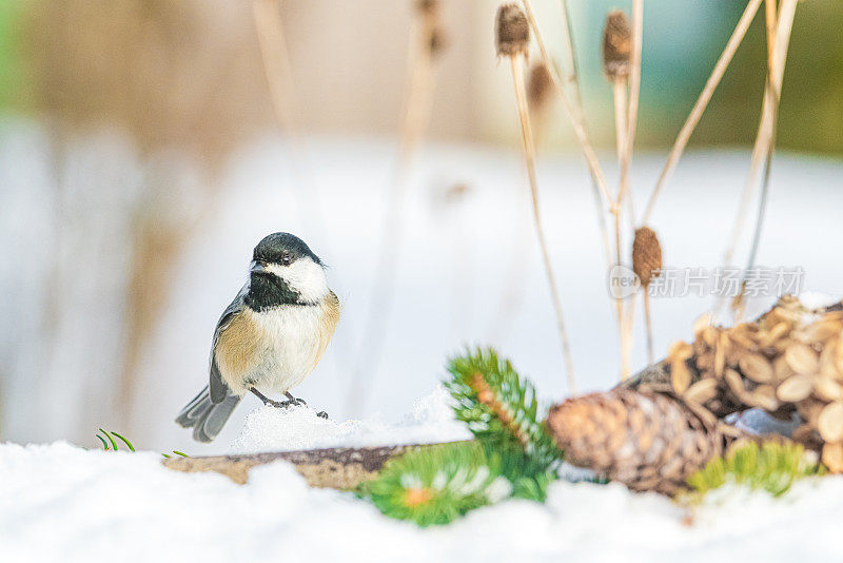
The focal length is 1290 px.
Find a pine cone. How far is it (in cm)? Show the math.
Position in the image: (635, 438)
Edge pixels: (547, 423), (722, 450)
Apparent size = sqrt((722 - 547)^2 + (450 - 423)^2) = 177 px
Actual size: about 8.5 cm
Distance = focal length * actual size / apparent size = 1290 * 8.5 / 177 = 61.9 cm
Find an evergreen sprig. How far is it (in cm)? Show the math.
Position in the image: (437, 483)
Edge pixels: (361, 494), (500, 473)
Apparent size = sqrt((500 - 361)^2 + (494 - 473)^2) = 141 px
Actual size: about 6.6 cm
Distance = focal length * actual size / apparent size = 1290 * 6.6 / 141 = 60.4 cm
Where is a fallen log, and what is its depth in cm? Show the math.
Position in the image: (304, 463)
Edge pixels: (167, 467), (438, 444)
Apparent size = sqrt((438 - 167)^2 + (467 - 444)^2) = 272 px
Actual size: about 14.9 cm
Distance = focal length * actual size / apparent size = 1290 * 14.9 / 272 = 70.7 cm
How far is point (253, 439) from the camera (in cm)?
78.1
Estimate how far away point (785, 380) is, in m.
0.649
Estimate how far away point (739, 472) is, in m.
0.612
